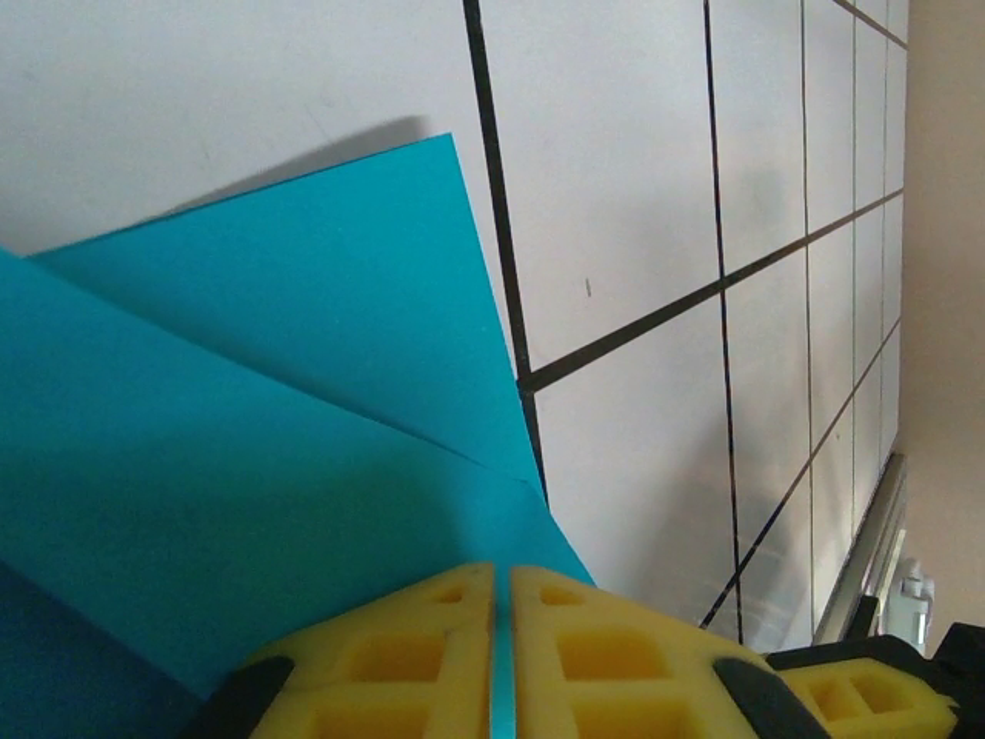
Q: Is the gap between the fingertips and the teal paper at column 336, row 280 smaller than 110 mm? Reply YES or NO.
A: YES
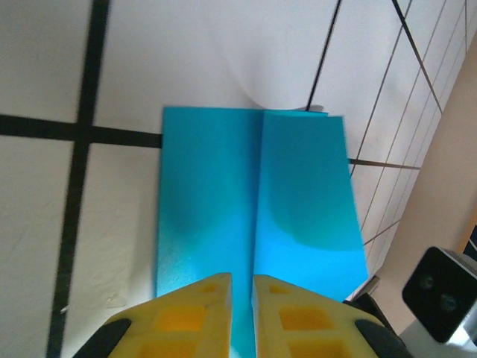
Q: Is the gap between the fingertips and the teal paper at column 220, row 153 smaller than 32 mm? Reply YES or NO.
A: NO
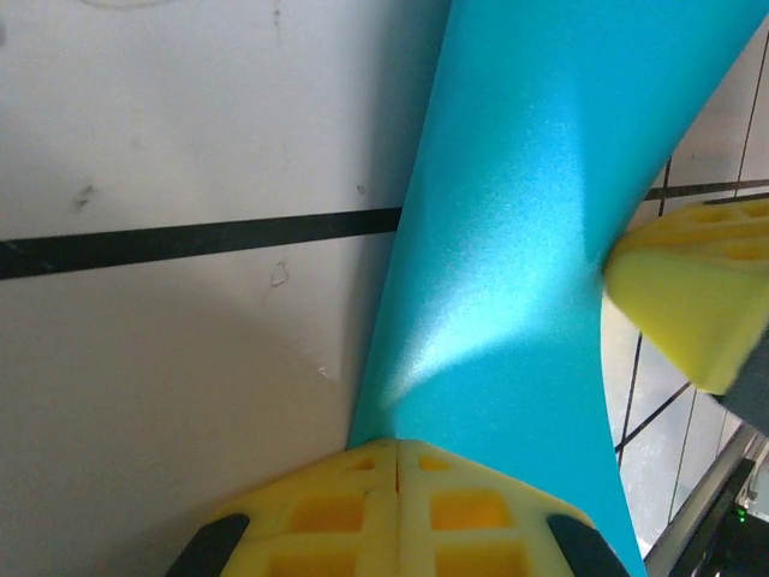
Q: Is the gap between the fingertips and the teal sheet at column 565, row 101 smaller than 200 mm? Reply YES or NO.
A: YES
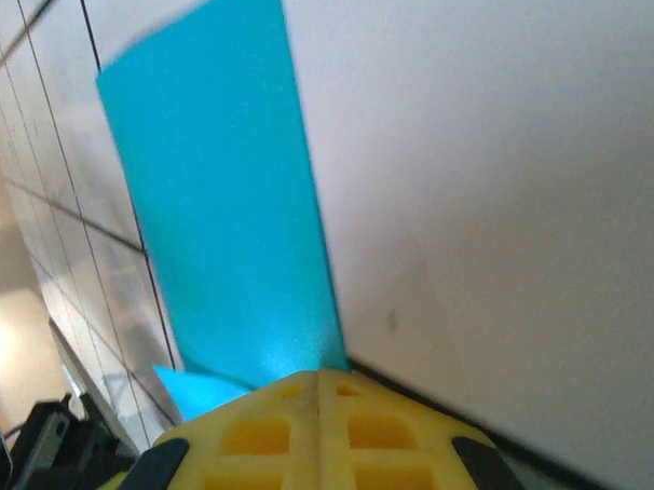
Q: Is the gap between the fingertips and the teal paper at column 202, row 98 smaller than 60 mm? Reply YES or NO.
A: NO
